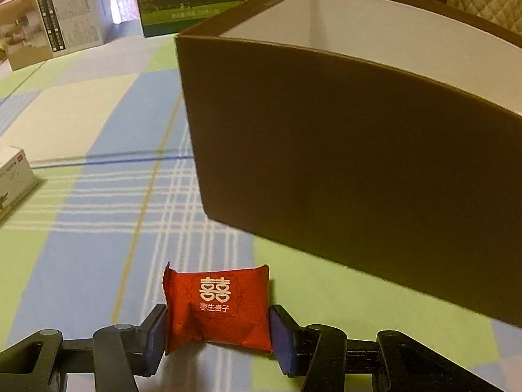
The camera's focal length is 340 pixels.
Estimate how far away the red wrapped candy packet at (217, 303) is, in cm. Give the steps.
Actual size ≈ 3.1 cm
Edges: (217, 271), (217, 343)
Apparent size = 343 - 271 = 72 px
Depth = focal length · actual size / apparent size = 340 · 3.1 / 72 = 14.6 cm
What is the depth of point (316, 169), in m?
0.15
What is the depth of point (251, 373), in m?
0.15
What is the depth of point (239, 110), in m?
0.14
